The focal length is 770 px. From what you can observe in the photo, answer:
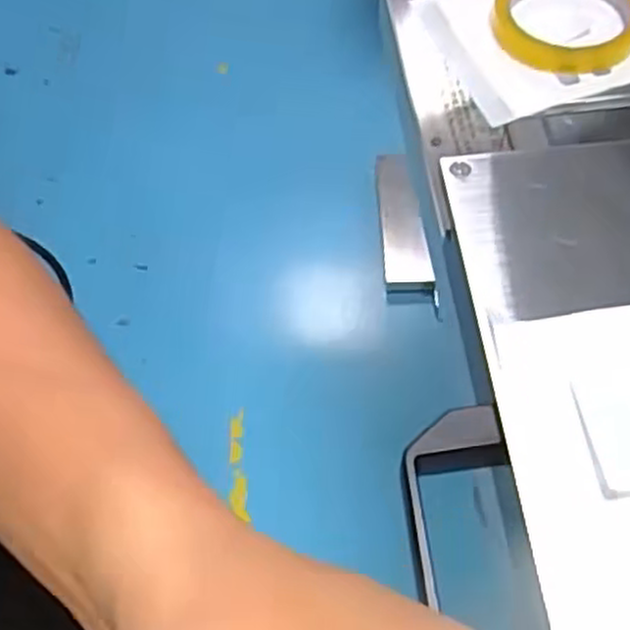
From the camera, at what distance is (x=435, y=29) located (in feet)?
1.911

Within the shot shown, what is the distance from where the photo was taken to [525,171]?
0.743 meters

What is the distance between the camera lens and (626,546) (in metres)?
0.257

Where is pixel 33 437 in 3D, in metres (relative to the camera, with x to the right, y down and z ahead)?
(-0.080, 0.035, 0.221)

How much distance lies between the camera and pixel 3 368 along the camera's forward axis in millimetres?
237

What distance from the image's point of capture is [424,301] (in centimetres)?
170.3

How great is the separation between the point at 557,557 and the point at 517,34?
366 mm

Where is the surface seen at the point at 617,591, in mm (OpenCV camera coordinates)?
(102, 93, 254)

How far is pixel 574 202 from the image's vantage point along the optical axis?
0.739 metres

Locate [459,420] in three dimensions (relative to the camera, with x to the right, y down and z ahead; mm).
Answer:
(55, 41, 293)

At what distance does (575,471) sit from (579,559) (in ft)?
0.099

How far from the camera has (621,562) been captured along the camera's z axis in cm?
25.6

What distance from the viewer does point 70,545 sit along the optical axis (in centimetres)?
19.8

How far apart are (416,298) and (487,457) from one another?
1.413 metres

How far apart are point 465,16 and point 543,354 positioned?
1.149 ft

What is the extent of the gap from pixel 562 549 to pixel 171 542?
150 millimetres

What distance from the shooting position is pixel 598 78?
1.590ft

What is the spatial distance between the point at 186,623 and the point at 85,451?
0.066 meters
